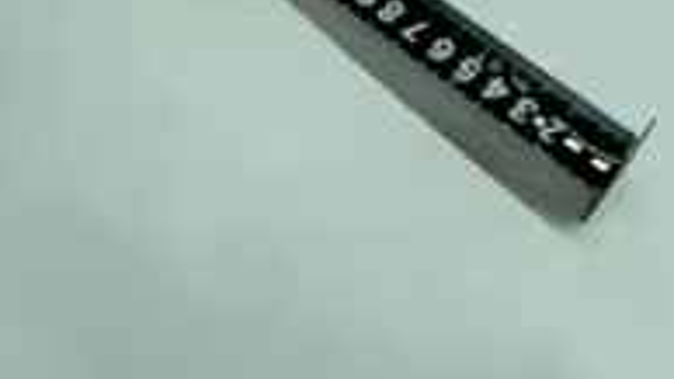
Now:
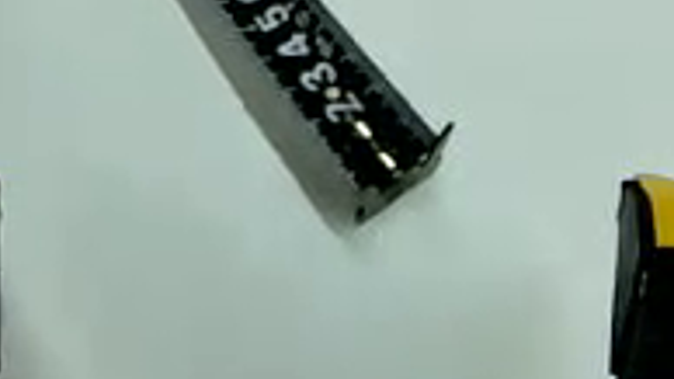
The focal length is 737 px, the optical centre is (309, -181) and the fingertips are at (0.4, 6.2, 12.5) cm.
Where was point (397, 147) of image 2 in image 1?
[606, 151]
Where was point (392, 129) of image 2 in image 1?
[598, 138]
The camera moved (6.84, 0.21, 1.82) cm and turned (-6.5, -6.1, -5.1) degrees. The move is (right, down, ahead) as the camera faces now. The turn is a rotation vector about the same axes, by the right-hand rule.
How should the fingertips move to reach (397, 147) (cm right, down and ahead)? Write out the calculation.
Match in image 1: (606, 151)
Lens distortion: too large to triangulate
Depth by eye ≈ 15.1 cm
Right of the camera ≈ 2.0 cm
Down from the camera ≈ 7.3 cm
Offset = (right, down, depth) - fingertips = (2.0, 7.3, 15.1) - (0.4, 6.2, 12.5) = (1.6, 1.1, 2.6) cm
Between the fingers? no
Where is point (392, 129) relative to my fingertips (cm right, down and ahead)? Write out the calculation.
Match in image 1: (598, 138)
Lens distortion: too large to triangulate
Depth by eye ≈ 15.4 cm
Right of the camera ≈ 1.9 cm
Down from the camera ≈ 6.9 cm
Offset = (right, down, depth) - fingertips = (1.9, 6.9, 15.4) - (0.4, 6.2, 12.5) = (1.5, 0.7, 2.9) cm
Between the fingers? no
